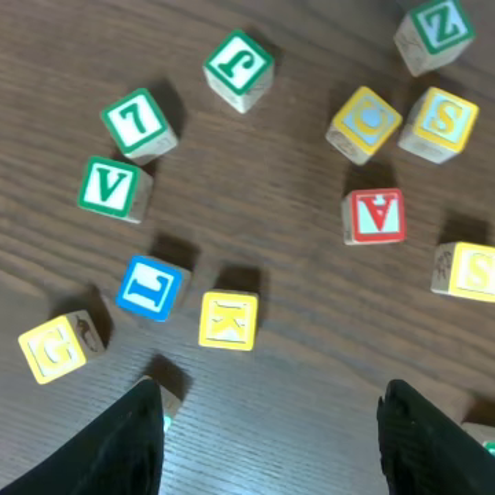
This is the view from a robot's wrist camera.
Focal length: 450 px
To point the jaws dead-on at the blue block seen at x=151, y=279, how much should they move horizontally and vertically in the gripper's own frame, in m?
left by 0.064 m, down by 0.053 m
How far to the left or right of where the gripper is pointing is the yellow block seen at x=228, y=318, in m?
left by 0.021 m
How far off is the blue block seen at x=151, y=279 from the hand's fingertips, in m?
about 0.167 m
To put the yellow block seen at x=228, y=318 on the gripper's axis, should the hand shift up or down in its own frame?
down
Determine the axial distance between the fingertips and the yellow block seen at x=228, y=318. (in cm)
about 13.4 cm
